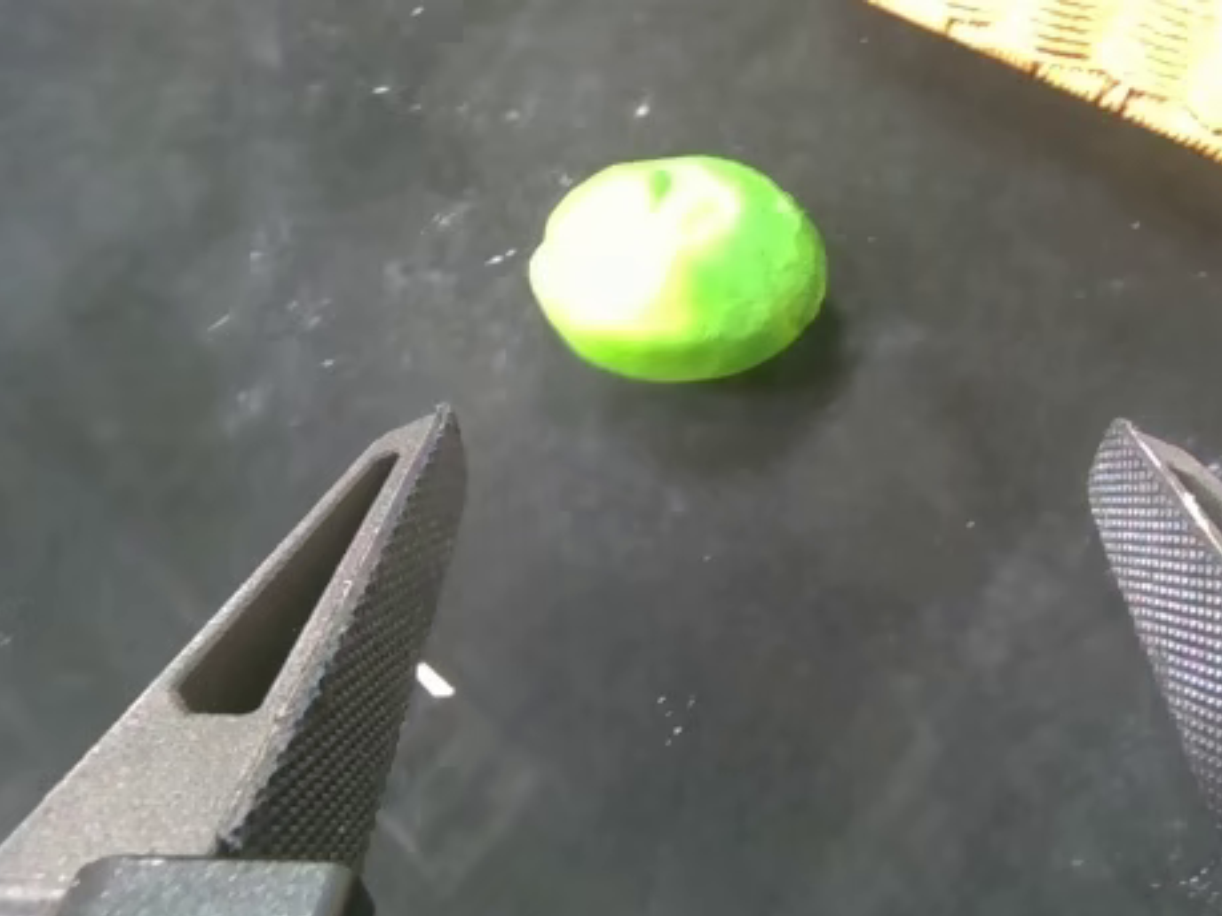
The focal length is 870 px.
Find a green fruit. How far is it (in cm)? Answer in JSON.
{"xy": [680, 256], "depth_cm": 23.1}
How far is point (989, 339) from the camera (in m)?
0.26
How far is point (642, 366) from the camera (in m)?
0.25
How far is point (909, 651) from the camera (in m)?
0.25
